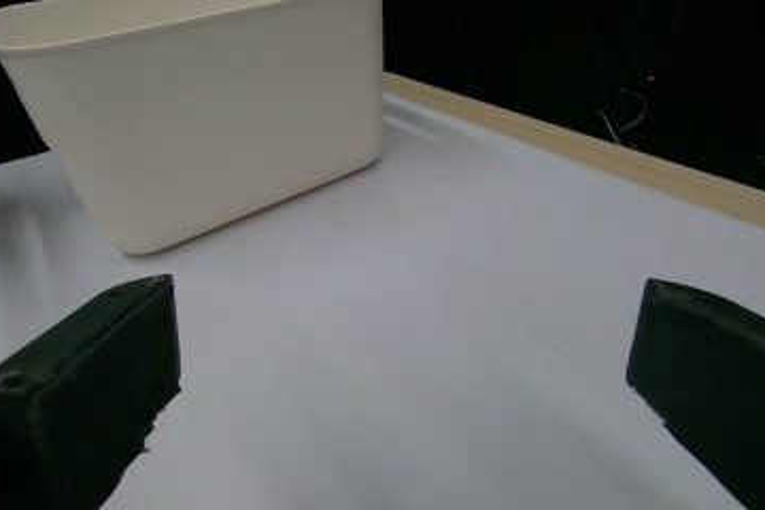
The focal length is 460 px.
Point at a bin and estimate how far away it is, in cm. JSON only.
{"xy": [194, 107], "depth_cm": 28.8}
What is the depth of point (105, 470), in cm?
6.4
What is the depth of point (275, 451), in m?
0.21
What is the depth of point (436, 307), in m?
0.27
